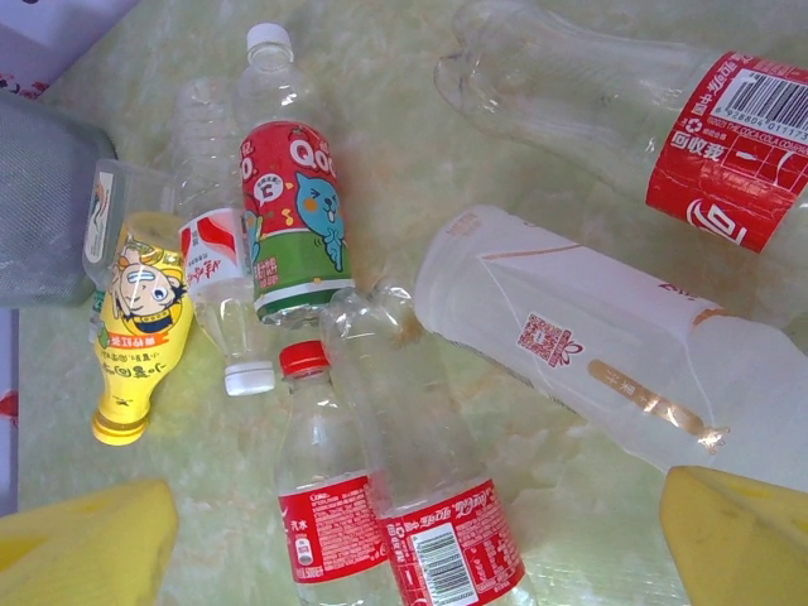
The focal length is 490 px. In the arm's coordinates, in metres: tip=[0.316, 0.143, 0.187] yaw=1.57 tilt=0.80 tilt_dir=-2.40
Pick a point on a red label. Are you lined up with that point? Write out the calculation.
Red label: pixel (730, 171)
Where the gripper would land if lowered straight down: (590, 426)
Gap right in the picture ~ 0.053 m
Gap up in the picture ~ 0.088 m
Picture right, in the arm's axes = (cos(yaw), sin(yaw)) = (cos(1.57), sin(1.57)) = (0.001, 1.000)
Picture up, in the arm's axes = (-sin(yaw), cos(yaw)) = (-1.000, 0.001)
Move = gap right * picture right + gap up * picture up = 0.053 * (0.001, 1.000) + 0.088 * (-1.000, 0.001) = (-0.088, 0.053) m
New position = tip + move = (0.316, 0.143) + (-0.088, 0.053) = (0.228, 0.196) m
Distance to move = sqrt((-0.088)**2 + 0.053**2) = 0.103 m
Lined up (within 0.02 m)? 0.103 >= 0.02, so no
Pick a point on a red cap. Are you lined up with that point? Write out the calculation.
Red cap: pixel (304, 356)
Where the gripper would land if lowered straight down: (590, 426)
Gap right in the picture ~ -0.169 m
Gap up in the picture ~ 0.032 m
Picture right, in the arm's axes = (cos(yaw), sin(yaw)) = (cos(1.57), sin(1.57)) = (0.001, 1.000)
Picture up, in the arm's axes = (-sin(yaw), cos(yaw)) = (-1.000, 0.001)
Move = gap right * picture right + gap up * picture up = -0.169 * (0.001, 1.000) + 0.032 * (-1.000, 0.001) = (-0.032, -0.169) m
New position = tip + move = (0.316, 0.143) + (-0.032, -0.169) = (0.284, -0.026) m
Distance to move = sqrt((-0.032)**2 + (-0.169)**2) = 0.172 m
Lined up (within 0.02 m)? 0.172 >= 0.02, so no
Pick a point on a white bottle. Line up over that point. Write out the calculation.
White bottle: pixel (691, 384)
Where the gripper would land if lowered straight down: (590, 426)
Gap right in the picture ~ 0.036 m
Gap up in the picture ~ 0.016 m
Picture right, in the arm's axes = (cos(yaw), sin(yaw)) = (cos(1.57), sin(1.57)) = (0.001, 1.000)
Picture up, in the arm's axes = (-sin(yaw), cos(yaw)) = (-1.000, 0.001)
Move = gap right * picture right + gap up * picture up = 0.036 * (0.001, 1.000) + 0.016 * (-1.000, 0.001) = (-0.016, 0.036) m
New position = tip + move = (0.316, 0.143) + (-0.016, 0.036) = (0.300, 0.179) m
Distance to move = sqrt((-0.016)**2 + 0.036**2) = 0.039 m
Already lined up (within 0.02 m)? 0.039 >= 0.02, so no
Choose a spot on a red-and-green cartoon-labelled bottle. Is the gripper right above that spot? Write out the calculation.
Red-and-green cartoon-labelled bottle: pixel (293, 217)
Where the gripper would land if lowered straight down: (590, 426)
Gap right in the picture ~ -0.161 m
Gap up in the picture ~ 0.112 m
Picture right, in the arm's axes = (cos(yaw), sin(yaw)) = (cos(1.57), sin(1.57)) = (0.001, 1.000)
Picture up, in the arm's axes = (-sin(yaw), cos(yaw)) = (-1.000, 0.001)
Move = gap right * picture right + gap up * picture up = -0.161 * (0.001, 1.000) + 0.112 * (-1.000, 0.001) = (-0.112, -0.161) m
New position = tip + move = (0.316, 0.143) + (-0.112, -0.161) = (0.204, -0.018) m
Distance to move = sqrt((-0.112)**2 + (-0.161)**2) = 0.196 m
Lined up (within 0.02 m)? 0.196 >= 0.02, so no
